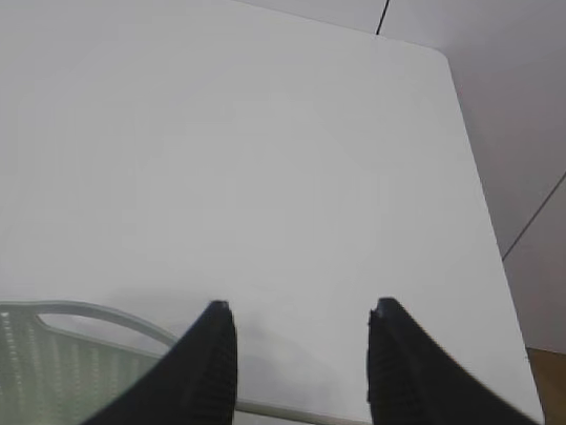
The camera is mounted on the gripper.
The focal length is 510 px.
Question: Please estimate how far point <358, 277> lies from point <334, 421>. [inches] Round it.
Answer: It's about 5 inches.

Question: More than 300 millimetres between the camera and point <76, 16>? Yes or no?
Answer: yes

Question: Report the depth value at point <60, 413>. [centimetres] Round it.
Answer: Looks like 31 centimetres.

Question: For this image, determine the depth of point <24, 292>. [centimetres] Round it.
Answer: Its depth is about 37 centimetres.

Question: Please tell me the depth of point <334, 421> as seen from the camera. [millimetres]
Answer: 340 millimetres, roughly.

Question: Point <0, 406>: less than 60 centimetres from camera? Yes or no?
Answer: yes

